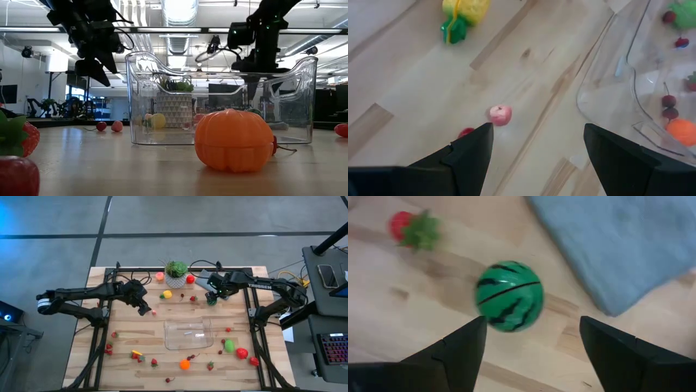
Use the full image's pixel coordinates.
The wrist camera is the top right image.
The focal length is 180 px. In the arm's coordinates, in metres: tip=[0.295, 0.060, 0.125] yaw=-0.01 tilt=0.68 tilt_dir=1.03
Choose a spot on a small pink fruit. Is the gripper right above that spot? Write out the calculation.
Small pink fruit: pixel (501, 114)
Spot straight below the gripper: (495, 134)
Offset right in the image ≈ 0.003 m
Offset up in the image ≈ 0.024 m
Image right, in the arm's axes = (cos(yaw), sin(yaw)) = (cos(-0.01), sin(-0.01)) = (1.000, -0.010)
Image up, in the arm's axes = (-sin(yaw), cos(yaw)) = (0.010, 1.000)
Move = offset right × image right + offset up × image up = 0.003 × (1.000, -0.010) + 0.024 × (0.010, 1.000) = (0.003, 0.024) m
Goal = tip + move = (0.295, 0.060) + (0.003, 0.024) = (0.298, 0.084) m
Distance to move = √(0.003² + 0.024²) = 0.024 m
Lined up (within 0.02 m)? 0.024 ≥ 0.02, so no
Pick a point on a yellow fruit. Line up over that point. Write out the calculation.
Yellow fruit: pixel (465, 11)
Spot straight below the gripper: (495, 134)
Offset right in the image ≈ -0.047 m
Offset up in the image ≈ 0.132 m
Image right, in the arm's axes = (cos(yaw), sin(yaw)) = (cos(-0.01), sin(-0.01)) = (1.000, -0.010)
Image up, in the arm's axes = (-sin(yaw), cos(yaw)) = (0.010, 1.000)
Move = offset right × image right + offset up × image up = -0.047 × (1.000, -0.010) + 0.132 × (0.010, 1.000) = (-0.046, 0.132) m
Goal = tip + move = (0.295, 0.060) + (-0.046, 0.132) = (0.249, 0.192) m
Distance to move = √((-0.046)² + 0.132²) = 0.140 m
Already lined up (within 0.02 m)? 0.140 ≥ 0.02, so no
